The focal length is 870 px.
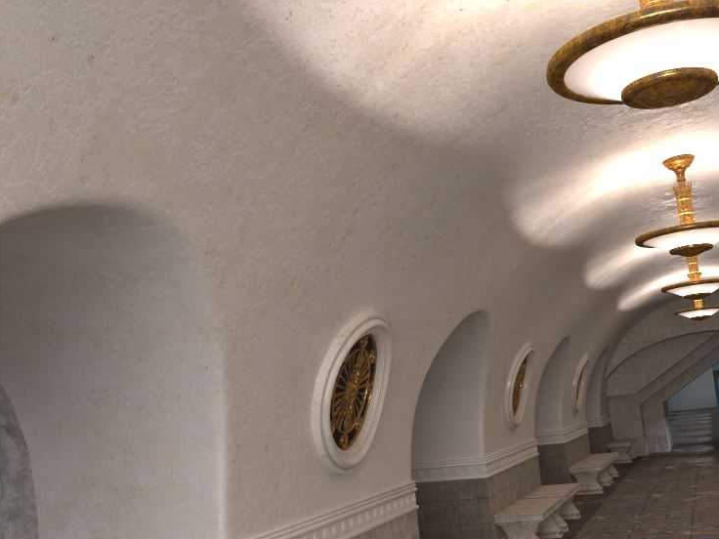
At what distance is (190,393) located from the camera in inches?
195

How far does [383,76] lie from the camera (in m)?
4.52

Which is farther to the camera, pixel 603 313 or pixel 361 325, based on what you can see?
pixel 603 313

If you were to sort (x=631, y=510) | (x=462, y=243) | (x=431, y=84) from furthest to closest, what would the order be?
(x=631, y=510)
(x=462, y=243)
(x=431, y=84)

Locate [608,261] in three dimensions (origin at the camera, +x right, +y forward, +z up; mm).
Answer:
(3619, 12421, 123)

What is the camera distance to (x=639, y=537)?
10.6 metres

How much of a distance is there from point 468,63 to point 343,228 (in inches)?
50.4

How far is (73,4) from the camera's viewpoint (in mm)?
2910

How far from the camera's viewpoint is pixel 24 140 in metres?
3.09

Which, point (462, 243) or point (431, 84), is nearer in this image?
point (431, 84)

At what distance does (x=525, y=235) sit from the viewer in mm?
8608

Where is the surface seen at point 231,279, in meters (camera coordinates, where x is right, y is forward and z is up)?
(-0.67, 4.62, -0.06)

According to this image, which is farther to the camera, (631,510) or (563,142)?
(631,510)

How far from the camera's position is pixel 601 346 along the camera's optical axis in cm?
1906

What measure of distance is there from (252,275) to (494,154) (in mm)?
2368

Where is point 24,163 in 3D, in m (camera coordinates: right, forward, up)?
(-1.17, 3.14, 0.37)

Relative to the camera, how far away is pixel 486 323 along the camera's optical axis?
973cm

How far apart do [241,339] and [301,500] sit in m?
1.50

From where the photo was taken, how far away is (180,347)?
481 cm

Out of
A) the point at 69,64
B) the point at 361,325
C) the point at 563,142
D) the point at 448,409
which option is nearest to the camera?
the point at 69,64

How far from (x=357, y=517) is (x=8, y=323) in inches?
119

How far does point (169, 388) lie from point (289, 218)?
46.8 inches

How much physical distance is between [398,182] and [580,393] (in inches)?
528
